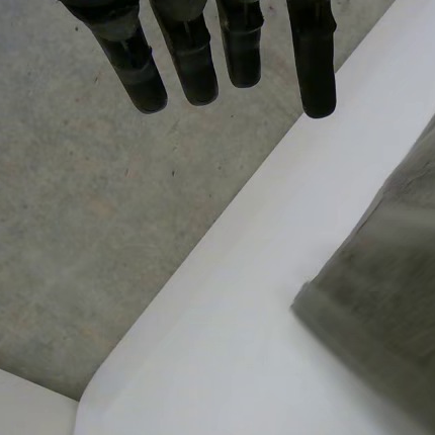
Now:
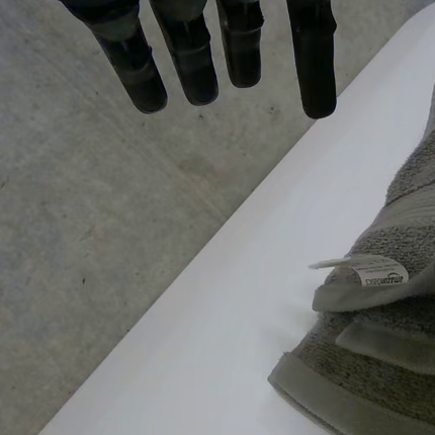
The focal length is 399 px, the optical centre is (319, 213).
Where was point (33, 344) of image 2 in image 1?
[136, 229]
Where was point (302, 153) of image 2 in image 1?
[375, 43]
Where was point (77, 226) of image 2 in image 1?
[163, 120]
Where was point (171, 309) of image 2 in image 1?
[256, 196]
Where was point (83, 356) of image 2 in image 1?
[178, 242]
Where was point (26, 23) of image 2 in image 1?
out of view
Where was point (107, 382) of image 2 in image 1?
[205, 260]
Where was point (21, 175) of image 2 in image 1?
[110, 70]
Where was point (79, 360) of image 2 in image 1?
[175, 245]
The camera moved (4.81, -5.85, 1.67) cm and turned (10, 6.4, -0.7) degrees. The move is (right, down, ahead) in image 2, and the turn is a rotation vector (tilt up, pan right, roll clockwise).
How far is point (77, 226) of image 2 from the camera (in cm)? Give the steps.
Match in image 1: (163, 120)
Lens distortion: small
Corrected for the turn = (163, 120) rotated by (-10, -6.4, 0.7) degrees = (115, 186)
Shift in y = 186 − 226 = -40 px
Pixels from centre = 186 − 213 = -27 px
Depth = (focal length × move down − pixels from centre × move ahead) ÷ shift = (399 × (-5.85) − (-27) × 1.67) ÷ (-40) = (-2334.15 − (-45.09)) ÷ (-40) = -2289.06 ÷ (-40) = 57.2 cm
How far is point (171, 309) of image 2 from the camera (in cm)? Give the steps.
Match in image 1: (256, 196)
Lens distortion: small
Corrected for the turn = (256, 196) rotated by (-10, -6.4, 0.7) degrees = (208, 265)
Shift in y = 265 − 309 = -44 px
Pixels from centre = 265 − 213 = 52 px
Depth = (focal length × move down − pixels from centre × move ahead) ÷ shift = (399 × (-5.85) − 52 × 1.67) ÷ (-44) = (-2334.15 − 86.84) ÷ (-44) = -2420.99 ÷ (-44) = 55.0 cm
